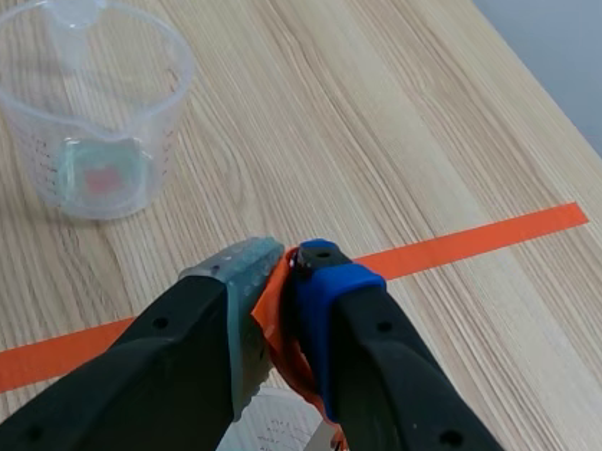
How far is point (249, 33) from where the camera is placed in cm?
45.2

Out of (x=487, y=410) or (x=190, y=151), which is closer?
(x=487, y=410)

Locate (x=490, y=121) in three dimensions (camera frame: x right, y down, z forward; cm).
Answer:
(15.7, -8.6, 45.9)

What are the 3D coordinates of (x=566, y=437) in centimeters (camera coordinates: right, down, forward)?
(15.3, 12.2, 30.6)

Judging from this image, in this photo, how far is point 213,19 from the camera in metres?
0.452

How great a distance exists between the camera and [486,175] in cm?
41.9

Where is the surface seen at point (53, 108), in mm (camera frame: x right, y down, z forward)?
(-153, -72, 362)

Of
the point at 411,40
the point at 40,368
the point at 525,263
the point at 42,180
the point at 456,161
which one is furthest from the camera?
the point at 411,40

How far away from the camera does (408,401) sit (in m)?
0.070

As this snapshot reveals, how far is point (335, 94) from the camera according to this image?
0.433 metres

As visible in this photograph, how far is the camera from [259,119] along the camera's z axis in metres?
0.399

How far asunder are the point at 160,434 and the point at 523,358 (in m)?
0.300

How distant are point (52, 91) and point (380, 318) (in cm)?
34.1

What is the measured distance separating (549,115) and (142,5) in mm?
349

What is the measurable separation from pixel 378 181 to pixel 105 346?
0.206 metres

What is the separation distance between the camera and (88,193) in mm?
289

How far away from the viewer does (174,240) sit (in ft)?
1.073

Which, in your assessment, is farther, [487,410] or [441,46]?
[441,46]

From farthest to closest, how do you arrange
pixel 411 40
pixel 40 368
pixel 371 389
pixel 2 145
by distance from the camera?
pixel 411 40
pixel 2 145
pixel 40 368
pixel 371 389

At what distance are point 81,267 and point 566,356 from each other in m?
0.291

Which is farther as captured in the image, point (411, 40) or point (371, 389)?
point (411, 40)

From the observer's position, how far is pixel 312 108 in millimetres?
418

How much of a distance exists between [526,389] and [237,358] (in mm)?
266
